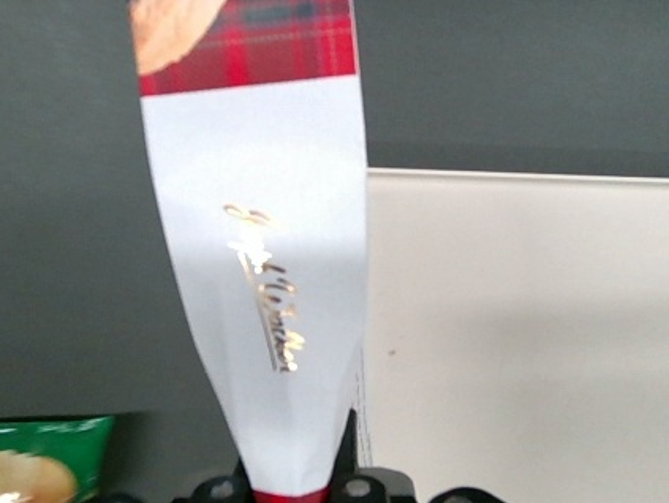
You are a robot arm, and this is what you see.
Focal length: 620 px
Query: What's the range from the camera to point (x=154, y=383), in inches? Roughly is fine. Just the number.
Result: 17
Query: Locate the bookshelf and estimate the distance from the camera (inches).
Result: not in this picture
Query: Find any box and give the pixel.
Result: (x=255, y=245)
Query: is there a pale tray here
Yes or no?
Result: yes
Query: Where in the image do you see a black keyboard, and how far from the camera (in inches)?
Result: no black keyboard in this image
